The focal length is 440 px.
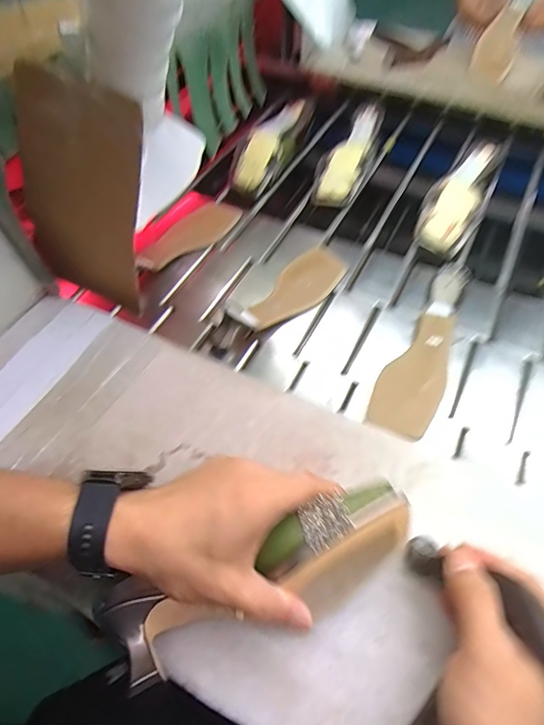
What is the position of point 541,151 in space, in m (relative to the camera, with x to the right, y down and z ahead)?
(0.486, -0.381, 0.793)

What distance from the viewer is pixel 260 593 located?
271mm

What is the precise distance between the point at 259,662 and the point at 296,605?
3.40 inches

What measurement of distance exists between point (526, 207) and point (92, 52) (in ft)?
2.155

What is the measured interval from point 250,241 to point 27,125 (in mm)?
322

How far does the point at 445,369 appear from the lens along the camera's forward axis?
521mm

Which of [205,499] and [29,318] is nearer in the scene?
[205,499]

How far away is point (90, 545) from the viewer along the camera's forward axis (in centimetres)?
26.5

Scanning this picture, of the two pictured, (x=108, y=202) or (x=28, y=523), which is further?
(x=108, y=202)

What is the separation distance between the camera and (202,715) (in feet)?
1.436

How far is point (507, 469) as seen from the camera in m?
0.447

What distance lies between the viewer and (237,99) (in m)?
0.724

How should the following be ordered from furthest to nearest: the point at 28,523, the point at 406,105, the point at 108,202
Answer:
the point at 406,105 > the point at 108,202 > the point at 28,523

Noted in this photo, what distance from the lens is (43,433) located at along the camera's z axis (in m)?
0.423

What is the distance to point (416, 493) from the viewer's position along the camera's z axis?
1.271ft

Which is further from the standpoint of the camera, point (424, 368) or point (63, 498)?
point (424, 368)

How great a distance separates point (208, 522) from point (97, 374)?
0.257 m

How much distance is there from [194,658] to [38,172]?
1.443 ft

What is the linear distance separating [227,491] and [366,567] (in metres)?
0.119

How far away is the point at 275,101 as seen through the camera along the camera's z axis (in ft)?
2.959

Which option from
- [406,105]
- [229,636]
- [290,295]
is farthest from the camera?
[406,105]

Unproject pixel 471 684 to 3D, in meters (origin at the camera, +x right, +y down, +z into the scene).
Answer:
(0.111, 0.179, 0.245)

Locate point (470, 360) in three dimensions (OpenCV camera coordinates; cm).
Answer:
(23.9, -0.3, 53.1)
